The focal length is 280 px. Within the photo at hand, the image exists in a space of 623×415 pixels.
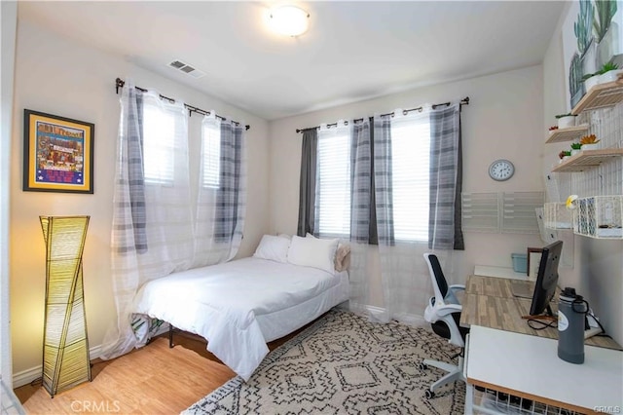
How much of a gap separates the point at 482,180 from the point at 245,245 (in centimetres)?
302

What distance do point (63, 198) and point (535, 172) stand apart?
164 inches

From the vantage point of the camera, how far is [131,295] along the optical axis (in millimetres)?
2582

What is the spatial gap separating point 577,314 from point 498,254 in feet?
6.48

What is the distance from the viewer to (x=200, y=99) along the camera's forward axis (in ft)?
10.9

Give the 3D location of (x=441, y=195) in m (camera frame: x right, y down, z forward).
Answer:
(1.39, -0.13, 2.98)

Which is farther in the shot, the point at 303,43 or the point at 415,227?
the point at 415,227

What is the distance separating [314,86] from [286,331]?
2572 millimetres

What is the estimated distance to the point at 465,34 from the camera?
2.23m

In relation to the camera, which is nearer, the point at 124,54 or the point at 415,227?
the point at 124,54

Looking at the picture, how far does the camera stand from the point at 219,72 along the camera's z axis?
284 centimetres

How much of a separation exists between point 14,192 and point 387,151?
3347 mm

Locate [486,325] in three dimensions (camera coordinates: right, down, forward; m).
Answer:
(0.88, 0.59, 1.40)

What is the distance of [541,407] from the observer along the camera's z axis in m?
0.95

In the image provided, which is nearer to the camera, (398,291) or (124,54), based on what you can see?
(124,54)

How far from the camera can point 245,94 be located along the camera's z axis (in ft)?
11.0

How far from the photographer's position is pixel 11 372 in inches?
71.8

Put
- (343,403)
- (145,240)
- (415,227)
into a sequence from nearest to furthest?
(343,403) < (145,240) < (415,227)

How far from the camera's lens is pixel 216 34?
221 cm

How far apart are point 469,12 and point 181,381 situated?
3.45 meters

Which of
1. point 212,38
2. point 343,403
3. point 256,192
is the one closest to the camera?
point 343,403

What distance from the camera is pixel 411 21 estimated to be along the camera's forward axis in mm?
2076

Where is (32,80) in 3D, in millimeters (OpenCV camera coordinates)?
(-2099, -956, 2102)
